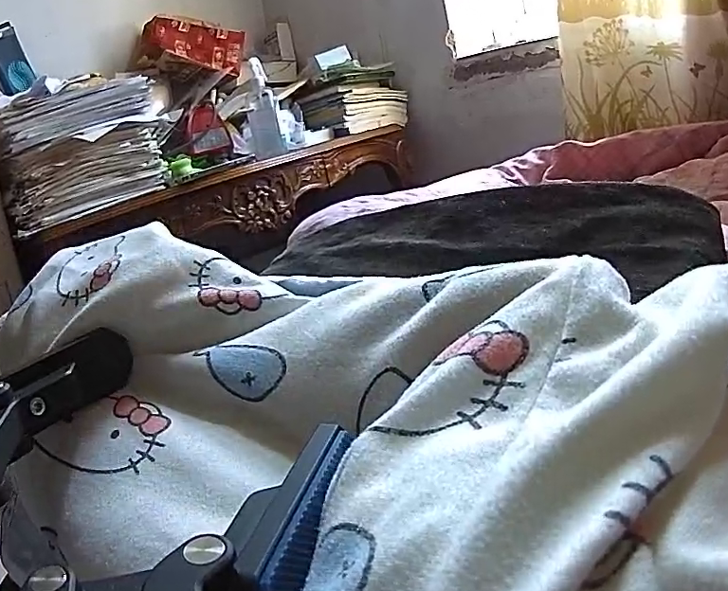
The distance from the camera to the pants at (563, 498) is 83mm.
Looking through the camera, the point at (127, 129) is about 987mm away.
The photo places the point at (336, 438) at a depth of 115mm.
The depth of the point at (556, 52) is 1078mm.
The camera depth at the point at (409, 1) is 1283mm.
Taking depth into account, the point at (560, 126) and the pants at (563, 498) are 1187mm apart.
From the lens, the point at (329, 562) is about 91mm away.
